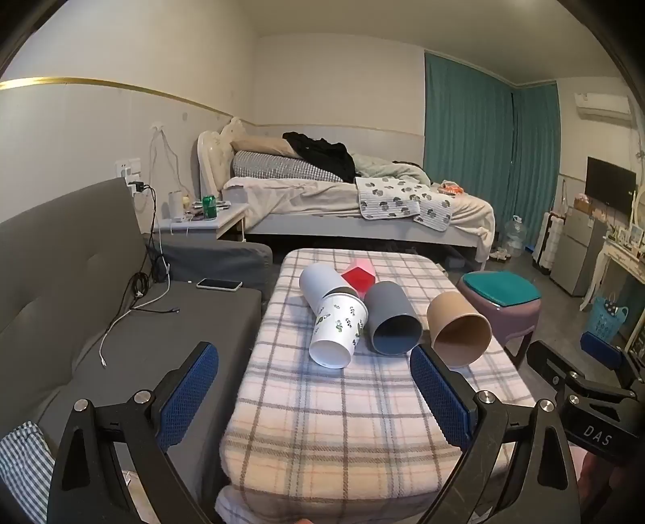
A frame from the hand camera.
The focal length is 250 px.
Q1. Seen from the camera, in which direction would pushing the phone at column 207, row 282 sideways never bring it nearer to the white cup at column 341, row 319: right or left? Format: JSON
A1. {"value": "left"}

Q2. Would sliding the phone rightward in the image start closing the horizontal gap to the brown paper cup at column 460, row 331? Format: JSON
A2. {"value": "yes"}

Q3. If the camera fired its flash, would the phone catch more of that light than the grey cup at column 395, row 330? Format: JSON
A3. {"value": "no"}

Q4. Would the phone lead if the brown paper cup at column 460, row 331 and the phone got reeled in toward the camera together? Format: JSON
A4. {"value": "no"}

